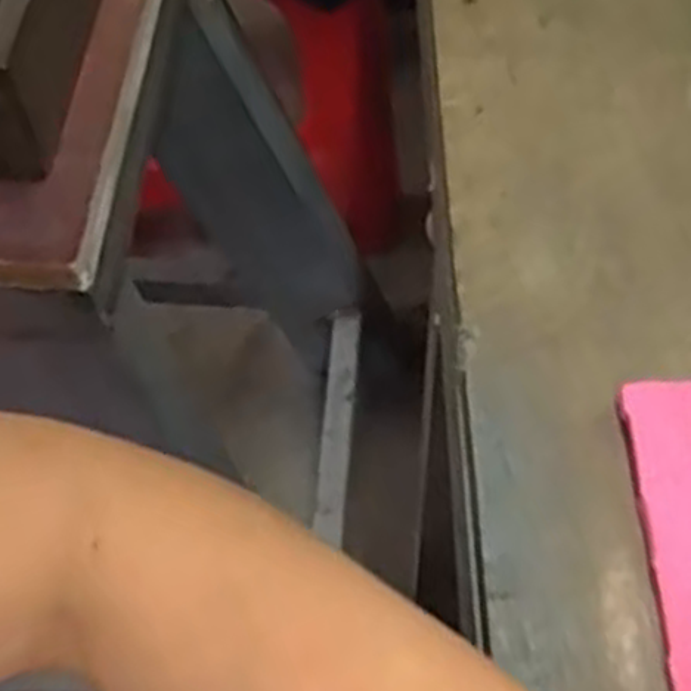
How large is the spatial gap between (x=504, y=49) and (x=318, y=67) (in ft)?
2.09

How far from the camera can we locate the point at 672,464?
15.96 inches

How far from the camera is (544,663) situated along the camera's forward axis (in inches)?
15.25

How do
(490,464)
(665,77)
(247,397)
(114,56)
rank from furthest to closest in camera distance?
(247,397) > (114,56) > (665,77) > (490,464)

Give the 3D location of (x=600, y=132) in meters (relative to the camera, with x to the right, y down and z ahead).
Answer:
(0.116, -0.096, 0.501)

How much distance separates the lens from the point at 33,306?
21.30 inches

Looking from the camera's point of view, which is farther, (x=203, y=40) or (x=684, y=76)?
(x=203, y=40)

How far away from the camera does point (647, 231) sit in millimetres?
472

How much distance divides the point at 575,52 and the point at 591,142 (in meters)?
0.06

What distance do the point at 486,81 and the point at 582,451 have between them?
0.18 metres

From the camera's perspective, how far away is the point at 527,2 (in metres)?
0.54

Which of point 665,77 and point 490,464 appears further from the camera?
point 665,77

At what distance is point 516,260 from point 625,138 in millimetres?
88

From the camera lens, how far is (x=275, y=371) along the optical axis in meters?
1.22

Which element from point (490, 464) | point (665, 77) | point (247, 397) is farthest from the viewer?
point (247, 397)

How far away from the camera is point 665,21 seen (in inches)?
20.82

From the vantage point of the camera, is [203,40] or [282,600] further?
[203,40]

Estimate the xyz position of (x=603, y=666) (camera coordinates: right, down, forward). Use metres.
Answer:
(0.086, 0.106, 0.385)

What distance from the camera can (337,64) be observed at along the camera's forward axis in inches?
44.61

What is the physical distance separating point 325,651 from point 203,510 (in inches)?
2.13

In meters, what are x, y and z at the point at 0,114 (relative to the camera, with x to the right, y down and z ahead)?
(-0.150, -0.101, 0.497)

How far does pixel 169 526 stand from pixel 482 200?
0.21m

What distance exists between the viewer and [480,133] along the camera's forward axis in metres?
0.50
